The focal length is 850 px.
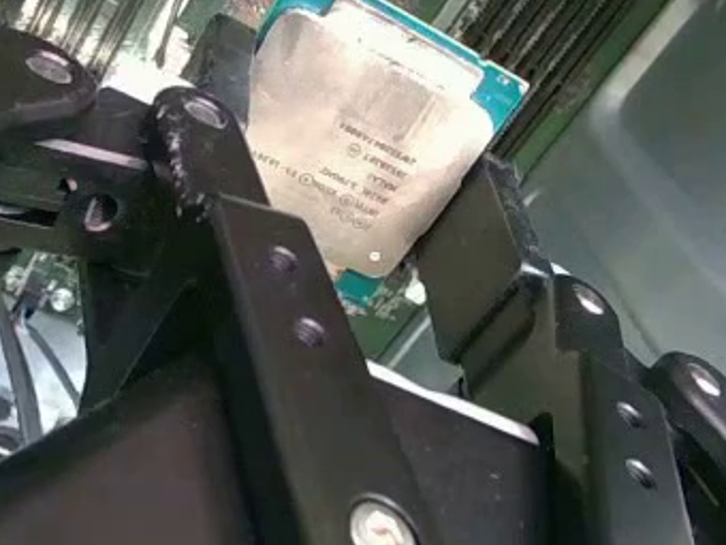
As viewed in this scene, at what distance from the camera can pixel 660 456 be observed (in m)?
0.10

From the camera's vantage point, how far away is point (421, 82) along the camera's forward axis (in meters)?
0.14

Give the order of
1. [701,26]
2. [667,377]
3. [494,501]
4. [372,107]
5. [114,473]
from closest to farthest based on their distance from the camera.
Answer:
[114,473]
[494,501]
[667,377]
[372,107]
[701,26]

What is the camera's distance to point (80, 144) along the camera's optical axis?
4.04 inches

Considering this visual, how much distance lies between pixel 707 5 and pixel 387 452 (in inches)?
8.76

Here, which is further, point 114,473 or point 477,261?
point 477,261

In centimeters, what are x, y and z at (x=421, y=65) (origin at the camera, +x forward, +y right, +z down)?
(14.1, 1.0, -3.5)

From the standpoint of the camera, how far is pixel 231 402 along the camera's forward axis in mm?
77

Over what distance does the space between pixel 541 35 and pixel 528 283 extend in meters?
0.15

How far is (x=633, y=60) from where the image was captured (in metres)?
0.27

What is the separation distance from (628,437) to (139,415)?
5.4 centimetres

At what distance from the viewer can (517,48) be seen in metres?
0.26

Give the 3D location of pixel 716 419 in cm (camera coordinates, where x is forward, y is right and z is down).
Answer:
(11.5, 4.5, 1.9)

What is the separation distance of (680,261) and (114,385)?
157mm

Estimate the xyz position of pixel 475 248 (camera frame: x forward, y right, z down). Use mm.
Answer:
(144, 19, -4)

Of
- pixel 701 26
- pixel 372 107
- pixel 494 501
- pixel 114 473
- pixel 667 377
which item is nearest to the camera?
pixel 114 473

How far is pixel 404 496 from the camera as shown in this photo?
71mm

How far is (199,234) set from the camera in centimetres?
9.0

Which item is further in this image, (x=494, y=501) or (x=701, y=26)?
(x=701, y=26)

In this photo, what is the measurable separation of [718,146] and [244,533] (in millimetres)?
189

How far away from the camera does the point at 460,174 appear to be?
151 mm

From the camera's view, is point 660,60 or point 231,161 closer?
point 231,161

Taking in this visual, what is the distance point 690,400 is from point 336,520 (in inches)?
2.70
